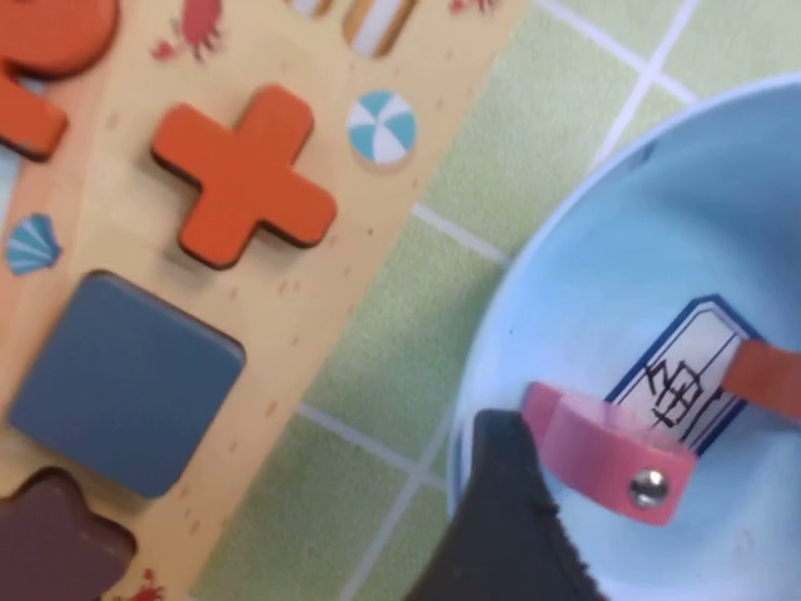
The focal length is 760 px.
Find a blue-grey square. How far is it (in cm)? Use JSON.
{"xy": [124, 382], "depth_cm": 15.4}
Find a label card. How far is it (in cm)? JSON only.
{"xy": [682, 380], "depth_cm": 17.1}
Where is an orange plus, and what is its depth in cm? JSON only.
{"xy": [243, 173], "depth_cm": 15.5}
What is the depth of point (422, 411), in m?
0.173
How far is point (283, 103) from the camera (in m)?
0.154
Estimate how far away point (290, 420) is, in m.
0.170
